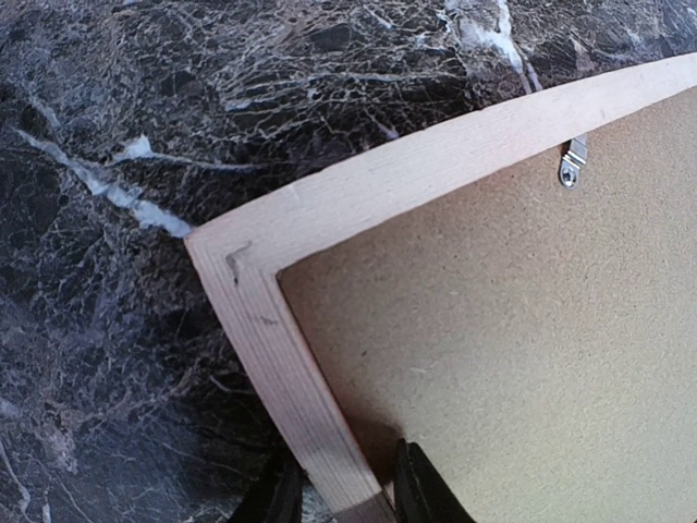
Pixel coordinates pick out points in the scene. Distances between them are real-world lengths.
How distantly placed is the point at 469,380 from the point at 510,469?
39 millimetres

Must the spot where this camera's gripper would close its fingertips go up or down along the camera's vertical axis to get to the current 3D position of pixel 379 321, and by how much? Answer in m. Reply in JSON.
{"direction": "up", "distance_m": 0.039}

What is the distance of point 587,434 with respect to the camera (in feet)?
0.346

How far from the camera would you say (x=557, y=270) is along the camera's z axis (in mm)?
101

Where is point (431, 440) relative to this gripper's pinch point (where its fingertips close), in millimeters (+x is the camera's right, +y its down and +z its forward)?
(24, -3, 5)

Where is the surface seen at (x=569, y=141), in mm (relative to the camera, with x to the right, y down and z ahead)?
(74, -39, 100)

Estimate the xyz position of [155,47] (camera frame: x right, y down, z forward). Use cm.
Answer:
(-5.4, -6.3, 8.8)

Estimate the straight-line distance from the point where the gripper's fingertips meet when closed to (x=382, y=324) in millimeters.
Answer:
39

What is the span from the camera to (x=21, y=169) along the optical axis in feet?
0.273

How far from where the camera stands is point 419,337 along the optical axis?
0.096 metres

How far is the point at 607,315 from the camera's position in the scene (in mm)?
105

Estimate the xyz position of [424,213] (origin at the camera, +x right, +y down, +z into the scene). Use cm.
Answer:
(2.2, -1.3, 9.5)

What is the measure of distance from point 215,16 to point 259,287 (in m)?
0.081

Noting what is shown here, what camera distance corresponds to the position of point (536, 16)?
107 mm

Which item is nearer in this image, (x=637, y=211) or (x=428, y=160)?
(x=428, y=160)

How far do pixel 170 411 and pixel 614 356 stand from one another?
14.8 centimetres

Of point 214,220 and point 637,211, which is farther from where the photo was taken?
point 637,211

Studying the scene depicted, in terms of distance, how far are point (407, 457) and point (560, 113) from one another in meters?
0.101

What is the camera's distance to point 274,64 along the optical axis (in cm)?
9.4

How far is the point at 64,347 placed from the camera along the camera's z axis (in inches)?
3.49

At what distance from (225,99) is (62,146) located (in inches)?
2.05

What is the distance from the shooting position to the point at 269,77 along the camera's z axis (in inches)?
3.72

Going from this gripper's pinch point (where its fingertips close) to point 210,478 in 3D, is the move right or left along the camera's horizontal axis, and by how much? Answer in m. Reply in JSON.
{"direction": "left", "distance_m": 0.042}

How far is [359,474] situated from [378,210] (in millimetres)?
65

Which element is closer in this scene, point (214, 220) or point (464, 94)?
point (214, 220)
